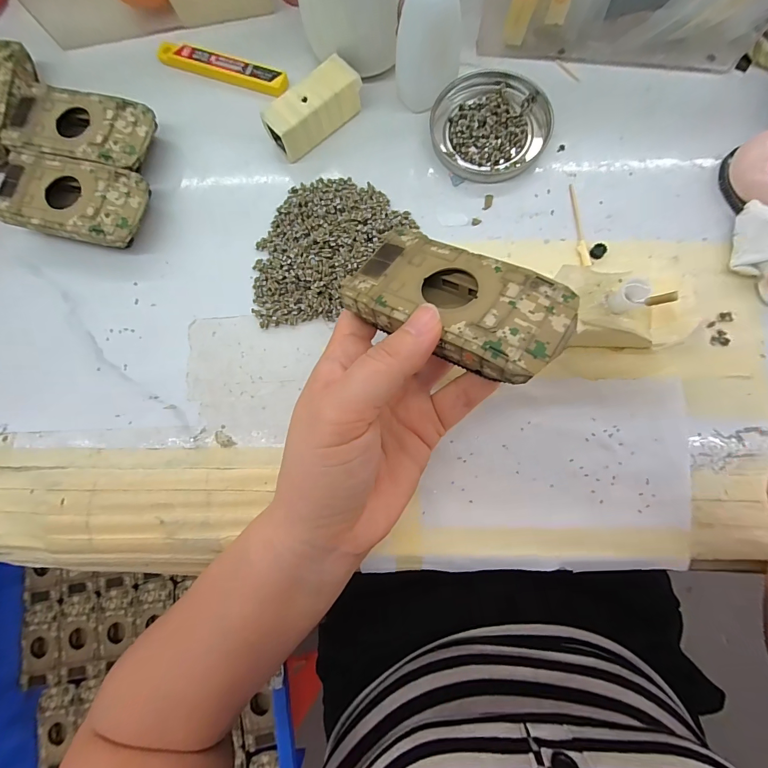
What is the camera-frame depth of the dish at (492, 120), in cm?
25.6
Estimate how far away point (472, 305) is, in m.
0.159
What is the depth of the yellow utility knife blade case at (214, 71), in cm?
27.4
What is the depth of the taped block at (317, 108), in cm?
25.4
